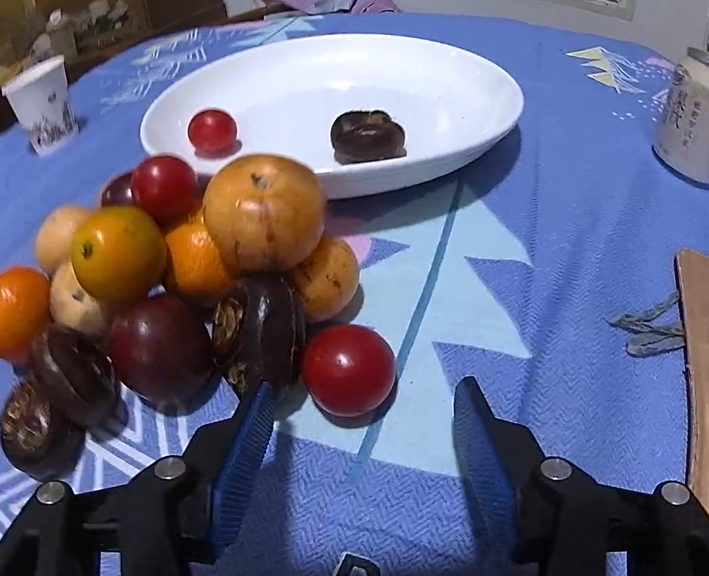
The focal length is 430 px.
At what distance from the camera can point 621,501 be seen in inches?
2.56

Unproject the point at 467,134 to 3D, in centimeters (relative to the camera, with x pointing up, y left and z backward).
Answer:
(9.9, -7.3, -25.3)

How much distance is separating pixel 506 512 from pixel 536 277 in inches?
5.24

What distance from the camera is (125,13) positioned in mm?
1139

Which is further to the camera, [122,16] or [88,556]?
[122,16]

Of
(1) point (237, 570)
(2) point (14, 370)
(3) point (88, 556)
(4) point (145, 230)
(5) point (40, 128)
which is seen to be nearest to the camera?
(3) point (88, 556)

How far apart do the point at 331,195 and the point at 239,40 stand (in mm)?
435

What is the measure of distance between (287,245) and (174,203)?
0.055m

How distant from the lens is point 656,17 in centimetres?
87.5

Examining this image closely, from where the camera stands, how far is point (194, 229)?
159 mm

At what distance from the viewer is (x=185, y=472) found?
0.244ft

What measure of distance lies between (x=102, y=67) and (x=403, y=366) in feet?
2.175

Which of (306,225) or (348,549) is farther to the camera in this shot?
(306,225)

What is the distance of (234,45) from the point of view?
1.547ft

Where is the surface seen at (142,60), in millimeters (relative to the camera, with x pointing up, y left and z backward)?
(333, 316, -505)

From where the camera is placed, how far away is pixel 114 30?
1.074m

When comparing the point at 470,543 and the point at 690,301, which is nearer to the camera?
the point at 470,543

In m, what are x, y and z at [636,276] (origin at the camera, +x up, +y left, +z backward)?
(0.005, -0.137, -0.174)

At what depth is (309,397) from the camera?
15.1 centimetres

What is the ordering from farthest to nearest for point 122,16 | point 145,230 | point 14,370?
point 122,16 → point 14,370 → point 145,230

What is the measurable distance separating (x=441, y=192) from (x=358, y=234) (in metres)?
0.056

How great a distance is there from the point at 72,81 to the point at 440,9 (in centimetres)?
118.4

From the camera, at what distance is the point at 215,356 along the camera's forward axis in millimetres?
145
